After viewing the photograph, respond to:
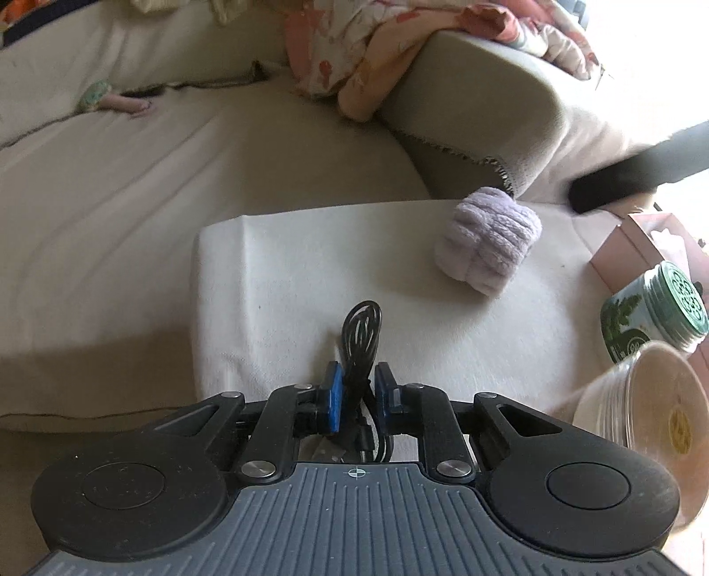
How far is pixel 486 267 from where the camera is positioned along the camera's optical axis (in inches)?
7.25

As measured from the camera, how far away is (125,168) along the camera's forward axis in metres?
0.341

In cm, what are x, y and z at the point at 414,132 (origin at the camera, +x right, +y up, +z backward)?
(8.2, 22.5, -42.1)

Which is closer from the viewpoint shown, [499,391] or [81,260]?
[499,391]

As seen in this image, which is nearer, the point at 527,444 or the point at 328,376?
the point at 527,444

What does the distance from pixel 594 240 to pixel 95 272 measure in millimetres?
523

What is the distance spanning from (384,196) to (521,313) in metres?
0.223

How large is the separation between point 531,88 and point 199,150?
0.394 m

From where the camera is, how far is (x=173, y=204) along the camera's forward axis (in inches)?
12.37

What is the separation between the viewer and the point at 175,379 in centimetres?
25.1

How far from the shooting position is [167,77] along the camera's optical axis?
1.660ft

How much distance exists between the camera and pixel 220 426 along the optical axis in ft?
0.239

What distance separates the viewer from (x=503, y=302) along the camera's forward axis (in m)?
0.214

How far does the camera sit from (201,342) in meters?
0.164

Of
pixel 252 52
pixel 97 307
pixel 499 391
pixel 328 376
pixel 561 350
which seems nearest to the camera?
pixel 328 376

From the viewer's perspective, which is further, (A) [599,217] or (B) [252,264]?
(A) [599,217]

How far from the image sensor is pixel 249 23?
48.4cm

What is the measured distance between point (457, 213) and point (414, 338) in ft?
0.263

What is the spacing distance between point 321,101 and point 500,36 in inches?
13.13

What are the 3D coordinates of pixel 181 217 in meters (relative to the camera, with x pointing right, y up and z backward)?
(-0.183, 0.079, -0.306)

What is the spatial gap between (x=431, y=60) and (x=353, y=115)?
0.152m

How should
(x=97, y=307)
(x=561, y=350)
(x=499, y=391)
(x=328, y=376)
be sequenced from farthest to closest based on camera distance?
(x=97, y=307), (x=561, y=350), (x=499, y=391), (x=328, y=376)

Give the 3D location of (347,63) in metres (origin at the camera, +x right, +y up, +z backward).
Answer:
(-0.014, 0.351, -0.418)
